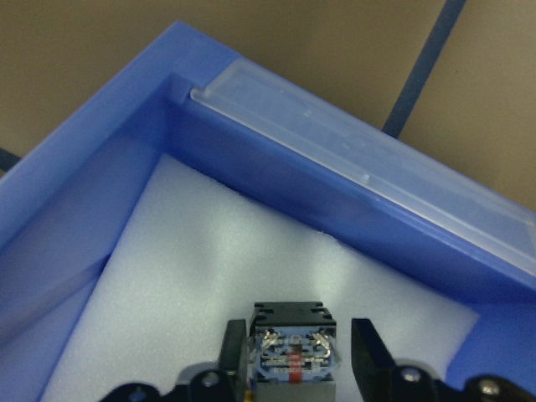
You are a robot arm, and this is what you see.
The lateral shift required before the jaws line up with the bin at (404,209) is 0.040 meters right.
